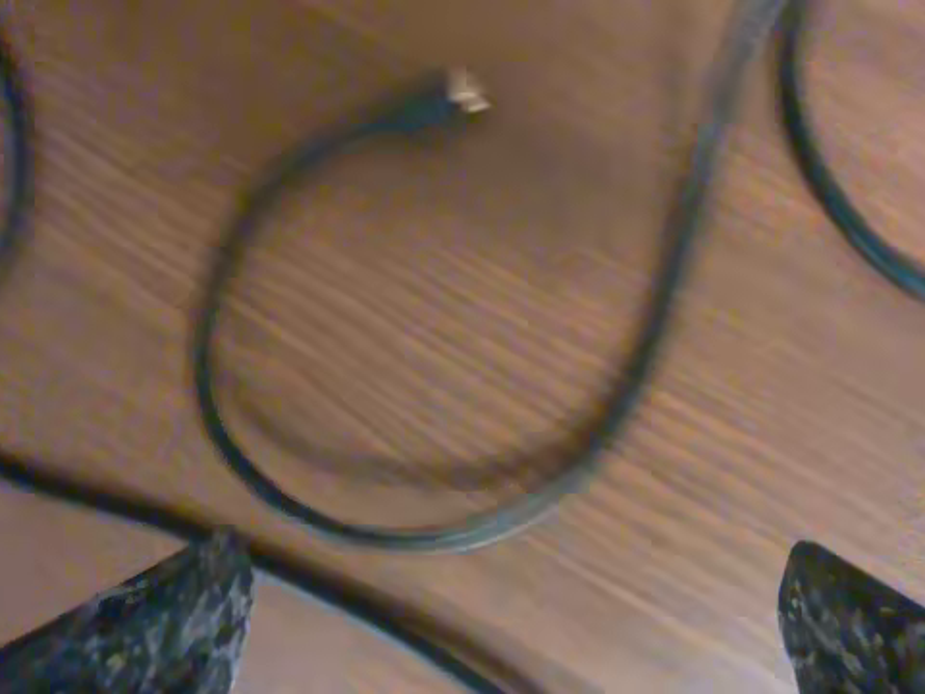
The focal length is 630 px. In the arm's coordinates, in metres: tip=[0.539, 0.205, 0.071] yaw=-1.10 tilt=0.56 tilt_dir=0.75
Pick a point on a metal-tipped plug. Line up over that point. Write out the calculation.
Metal-tipped plug: pixel (461, 91)
Where the gripper would land: (576, 494)
Error right in the picture ≈ -0.033 m
Error up in the picture ≈ 0.116 m
Picture right, in the arm's axes = (cos(yaw), sin(yaw)) = (cos(-1.10), sin(-1.10)) = (0.454, -0.891)
Picture up, in the arm's axes = (-sin(yaw), cos(yaw)) = (0.891, 0.454)
Move = error right × picture right + error up × picture up = -0.033 × (0.454, -0.891) + 0.116 × (0.891, 0.454) = (0.088, 0.082) m
Target = tip + move = (0.539, 0.205) + (0.088, 0.082) = (0.627, 0.287) m
Distance to move = √(0.088² + 0.082²) = 0.120 m
Lined up to begin with (within 0.02 m)? 0.120 ≥ 0.02, so no
